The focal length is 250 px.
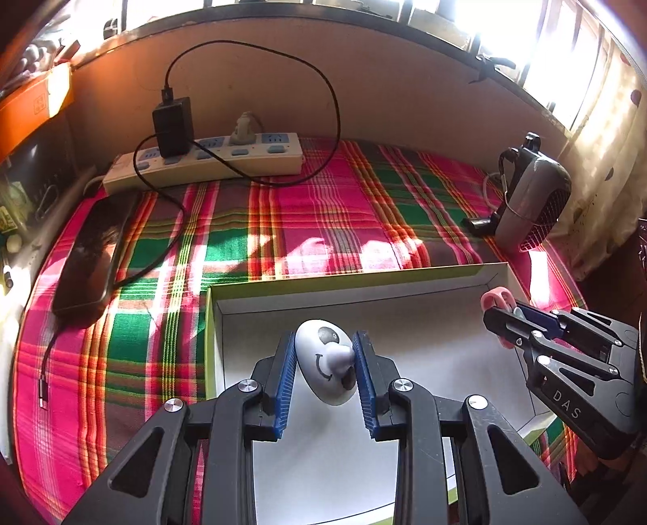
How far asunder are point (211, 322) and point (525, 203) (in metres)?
0.307

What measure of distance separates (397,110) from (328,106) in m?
0.113

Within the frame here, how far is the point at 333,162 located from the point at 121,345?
1.013 ft

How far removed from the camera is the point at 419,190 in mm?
297

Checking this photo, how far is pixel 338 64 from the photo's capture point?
10.17 inches

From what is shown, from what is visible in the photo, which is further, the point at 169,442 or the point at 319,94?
the point at 319,94

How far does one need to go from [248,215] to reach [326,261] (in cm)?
8.6

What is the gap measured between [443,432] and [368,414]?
26 mm

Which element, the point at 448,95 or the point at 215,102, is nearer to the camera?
the point at 215,102

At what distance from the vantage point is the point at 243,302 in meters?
0.147

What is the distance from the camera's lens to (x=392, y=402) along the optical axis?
7.2cm

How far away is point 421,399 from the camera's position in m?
0.067

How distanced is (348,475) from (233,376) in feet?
0.298

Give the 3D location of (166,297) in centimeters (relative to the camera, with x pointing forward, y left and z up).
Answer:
(15.8, 11.6, -1.7)

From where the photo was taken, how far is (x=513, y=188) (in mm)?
211

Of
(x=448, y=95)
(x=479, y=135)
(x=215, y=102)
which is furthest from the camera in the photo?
(x=479, y=135)

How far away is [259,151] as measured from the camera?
9.81 inches

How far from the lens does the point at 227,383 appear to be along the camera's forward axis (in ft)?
0.427

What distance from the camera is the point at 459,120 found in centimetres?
33.6

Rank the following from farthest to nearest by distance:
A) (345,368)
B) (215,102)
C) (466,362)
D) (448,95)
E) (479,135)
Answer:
(479,135) > (448,95) > (215,102) > (466,362) > (345,368)

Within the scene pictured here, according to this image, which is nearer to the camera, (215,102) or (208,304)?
(208,304)

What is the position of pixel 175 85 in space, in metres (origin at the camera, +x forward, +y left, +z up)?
(0.231, 0.212, 0.271)

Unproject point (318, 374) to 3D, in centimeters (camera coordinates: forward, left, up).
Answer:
(10.4, 0.2, -4.4)
